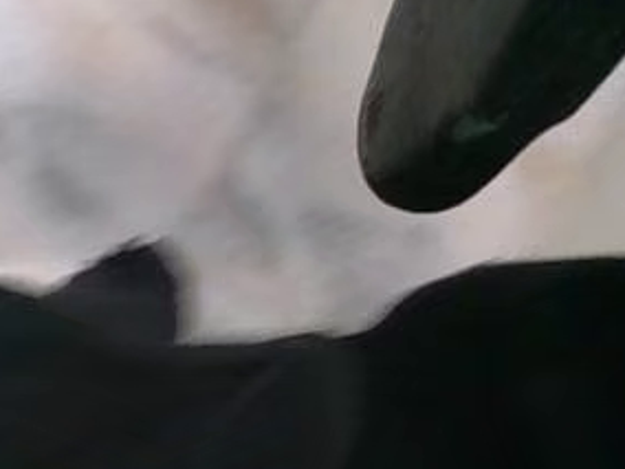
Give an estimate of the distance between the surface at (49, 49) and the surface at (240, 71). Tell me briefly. The distance of the surface at (49, 49) from the surface at (240, 71) is about 148 mm.
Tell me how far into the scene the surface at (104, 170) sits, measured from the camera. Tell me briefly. The surface at (104, 170) is at a depth of 668 mm.
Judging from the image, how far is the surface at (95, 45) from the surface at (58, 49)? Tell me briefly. distance from the surface at (95, 45) to the surface at (58, 49) is roughly 28 mm
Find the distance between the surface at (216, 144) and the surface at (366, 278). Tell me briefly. The real-world distance between the surface at (216, 144) and the surface at (366, 278) is approximately 175 mm.
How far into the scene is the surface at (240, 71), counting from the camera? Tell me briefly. The surface at (240, 71) lies at roughly 681 mm from the camera.
